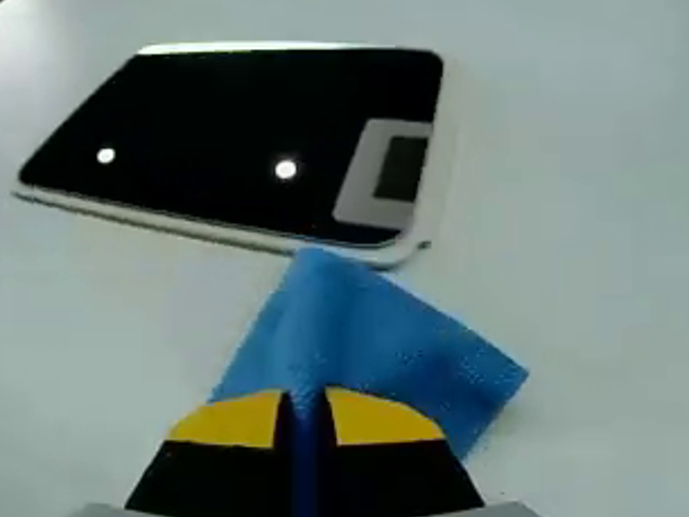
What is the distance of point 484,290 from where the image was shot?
0.562 ft

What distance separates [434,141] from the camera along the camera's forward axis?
0.218m

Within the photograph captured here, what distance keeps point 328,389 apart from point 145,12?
16.81 inches

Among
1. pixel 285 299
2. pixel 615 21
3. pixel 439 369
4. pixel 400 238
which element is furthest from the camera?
pixel 615 21

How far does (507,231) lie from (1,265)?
0.782ft

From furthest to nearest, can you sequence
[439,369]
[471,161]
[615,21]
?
[615,21] > [471,161] > [439,369]

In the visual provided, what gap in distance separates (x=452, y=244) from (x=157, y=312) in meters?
0.118

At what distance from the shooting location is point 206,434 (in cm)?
8.6

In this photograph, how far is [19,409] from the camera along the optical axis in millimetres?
148

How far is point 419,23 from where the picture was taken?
30.8 cm

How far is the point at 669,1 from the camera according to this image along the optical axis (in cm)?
32.2

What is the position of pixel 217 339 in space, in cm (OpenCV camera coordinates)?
(-4.5, 3.0, 16.8)

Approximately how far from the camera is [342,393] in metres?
0.115

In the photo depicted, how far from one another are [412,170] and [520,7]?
21.5 centimetres

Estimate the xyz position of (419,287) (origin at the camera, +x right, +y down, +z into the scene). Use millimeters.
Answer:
(27, 11, 175)

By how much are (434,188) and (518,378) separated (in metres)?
0.097

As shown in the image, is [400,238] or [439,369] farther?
[400,238]

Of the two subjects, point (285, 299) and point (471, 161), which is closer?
point (285, 299)

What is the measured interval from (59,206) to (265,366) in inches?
6.46

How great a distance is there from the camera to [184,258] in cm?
19.2

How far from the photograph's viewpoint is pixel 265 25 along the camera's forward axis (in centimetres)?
33.0

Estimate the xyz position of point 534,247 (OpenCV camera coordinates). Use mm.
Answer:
(76, -2, 180)

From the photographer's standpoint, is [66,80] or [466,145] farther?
[66,80]
